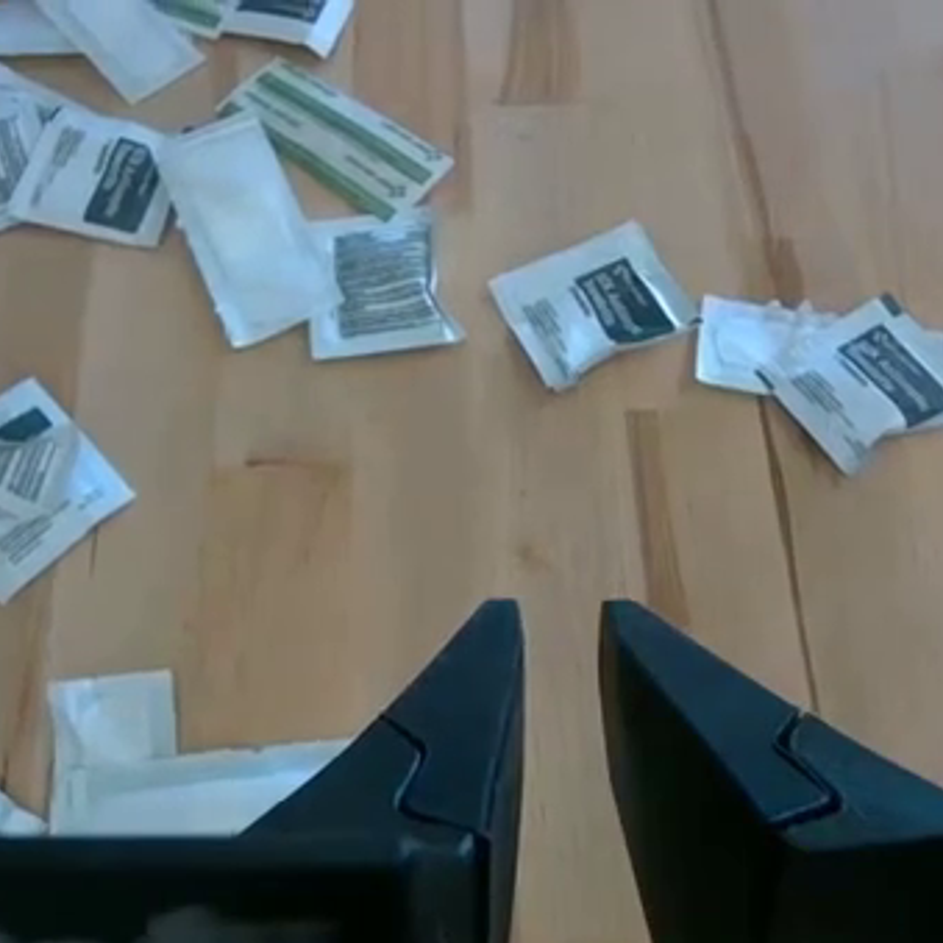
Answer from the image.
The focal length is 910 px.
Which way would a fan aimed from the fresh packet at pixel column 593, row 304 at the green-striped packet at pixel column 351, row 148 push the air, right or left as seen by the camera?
Left.
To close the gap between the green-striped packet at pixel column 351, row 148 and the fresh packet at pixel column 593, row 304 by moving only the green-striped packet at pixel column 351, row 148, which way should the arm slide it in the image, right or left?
Right.
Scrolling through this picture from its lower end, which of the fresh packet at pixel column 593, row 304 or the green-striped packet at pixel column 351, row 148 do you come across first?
The fresh packet.
